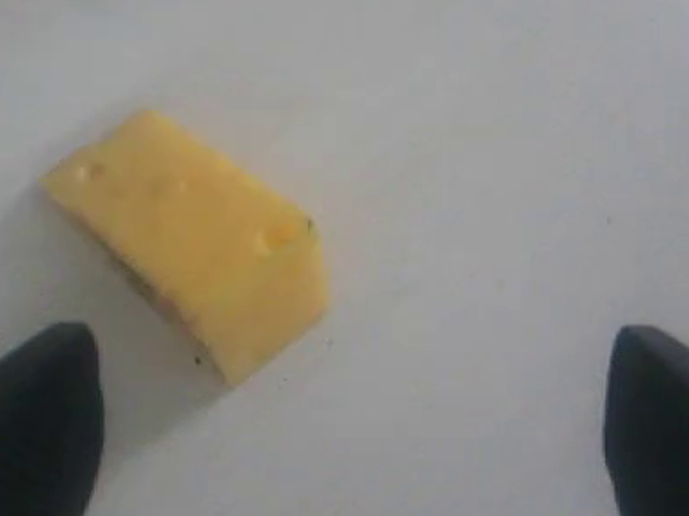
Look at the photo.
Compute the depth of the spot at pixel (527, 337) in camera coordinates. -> The spot at pixel (527, 337) sits 23.4 cm from the camera.
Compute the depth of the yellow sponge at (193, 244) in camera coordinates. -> The yellow sponge at (193, 244) sits 18.5 cm from the camera.
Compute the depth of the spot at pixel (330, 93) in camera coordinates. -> The spot at pixel (330, 93) sits 24.0 cm from the camera.
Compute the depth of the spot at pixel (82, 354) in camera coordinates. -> The spot at pixel (82, 354) sits 11.2 cm from the camera.
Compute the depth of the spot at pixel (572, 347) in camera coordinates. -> The spot at pixel (572, 347) sits 23.5 cm from the camera.
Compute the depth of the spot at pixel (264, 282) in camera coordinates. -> The spot at pixel (264, 282) sits 18.7 cm from the camera.
